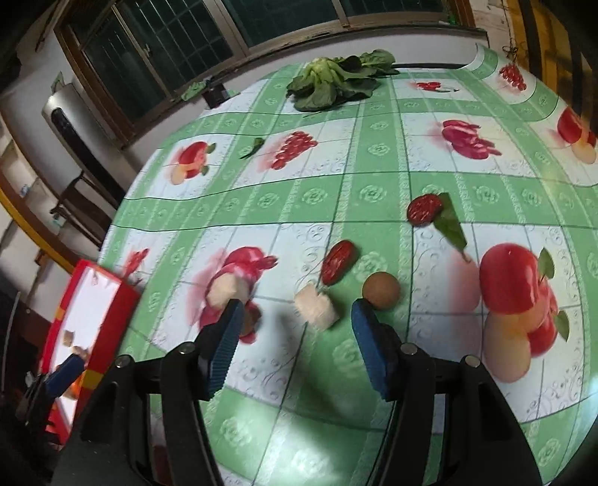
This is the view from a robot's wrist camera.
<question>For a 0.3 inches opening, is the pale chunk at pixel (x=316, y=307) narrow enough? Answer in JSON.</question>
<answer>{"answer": false}</answer>
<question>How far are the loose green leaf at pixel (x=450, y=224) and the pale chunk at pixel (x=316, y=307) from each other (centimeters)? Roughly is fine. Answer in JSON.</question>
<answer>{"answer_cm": 11}</answer>
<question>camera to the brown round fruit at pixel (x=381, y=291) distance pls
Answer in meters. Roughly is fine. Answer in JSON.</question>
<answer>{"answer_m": 0.11}</answer>
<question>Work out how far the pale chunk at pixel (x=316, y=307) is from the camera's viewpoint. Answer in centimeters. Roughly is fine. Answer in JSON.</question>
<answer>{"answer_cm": 11}</answer>
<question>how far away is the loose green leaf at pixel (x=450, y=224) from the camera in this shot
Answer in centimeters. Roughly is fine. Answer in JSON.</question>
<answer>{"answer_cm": 13}</answer>
